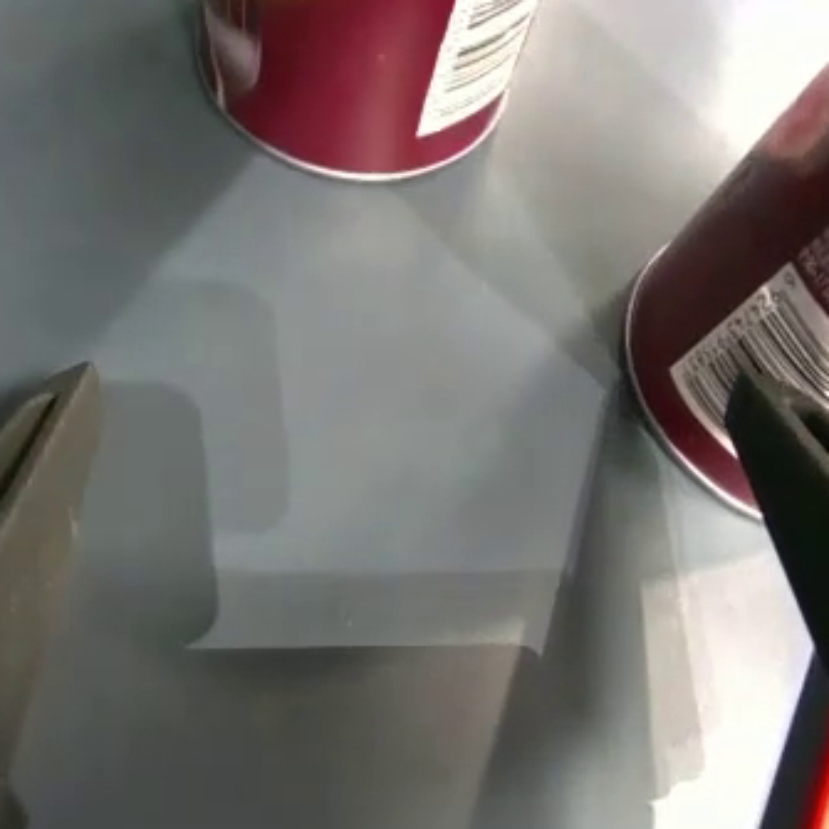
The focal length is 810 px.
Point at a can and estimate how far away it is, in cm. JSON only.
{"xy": [357, 60], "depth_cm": 13.6}
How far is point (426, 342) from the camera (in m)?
0.152
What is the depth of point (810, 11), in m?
0.200
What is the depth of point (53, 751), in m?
0.119
